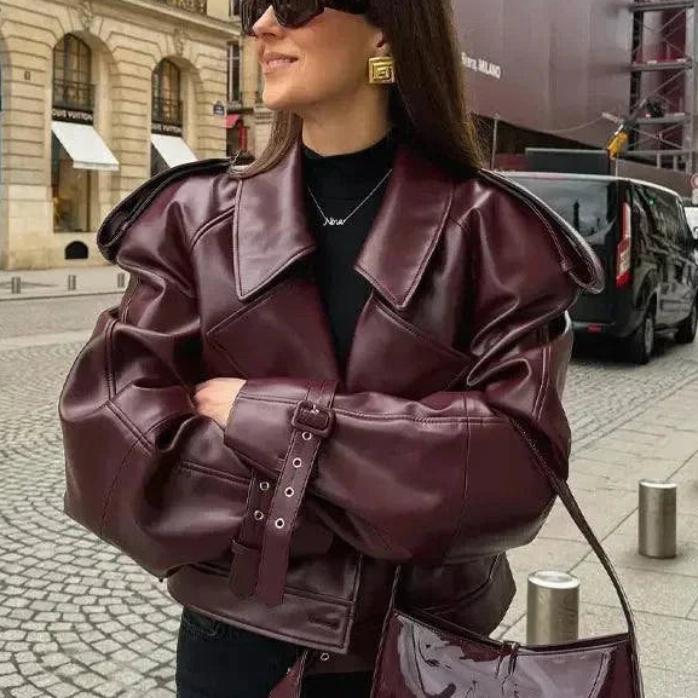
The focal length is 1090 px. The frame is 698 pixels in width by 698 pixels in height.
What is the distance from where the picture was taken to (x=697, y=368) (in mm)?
12507

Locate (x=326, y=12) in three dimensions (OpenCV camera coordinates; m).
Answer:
(-0.03, -0.48, 1.56)

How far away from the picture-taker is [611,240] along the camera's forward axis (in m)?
11.3

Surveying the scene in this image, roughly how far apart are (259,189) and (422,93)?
277mm

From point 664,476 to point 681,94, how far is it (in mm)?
53994

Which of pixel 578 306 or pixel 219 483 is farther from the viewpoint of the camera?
pixel 578 306

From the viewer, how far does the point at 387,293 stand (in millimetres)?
1471

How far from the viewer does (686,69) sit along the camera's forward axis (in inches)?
2207

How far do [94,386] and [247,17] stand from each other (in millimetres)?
644

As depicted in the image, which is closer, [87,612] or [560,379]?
[560,379]

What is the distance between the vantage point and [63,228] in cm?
2873

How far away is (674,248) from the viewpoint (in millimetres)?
13355

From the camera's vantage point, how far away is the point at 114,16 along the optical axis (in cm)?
2917

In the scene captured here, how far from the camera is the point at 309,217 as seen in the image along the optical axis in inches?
61.8

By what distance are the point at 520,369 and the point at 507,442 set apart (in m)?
0.10

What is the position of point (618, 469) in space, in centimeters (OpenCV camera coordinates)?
(176, 79, 706)

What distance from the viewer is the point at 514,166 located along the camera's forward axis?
112 ft

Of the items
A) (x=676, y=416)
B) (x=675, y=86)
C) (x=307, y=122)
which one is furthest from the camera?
(x=675, y=86)

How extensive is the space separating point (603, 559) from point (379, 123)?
715 millimetres

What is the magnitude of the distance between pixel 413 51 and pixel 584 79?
45.4 metres

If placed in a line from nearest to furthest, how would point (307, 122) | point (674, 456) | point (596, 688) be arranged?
point (596, 688) → point (307, 122) → point (674, 456)

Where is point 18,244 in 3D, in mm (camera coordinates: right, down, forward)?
(-8036, -2528, 26462)

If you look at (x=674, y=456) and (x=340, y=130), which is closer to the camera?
(x=340, y=130)
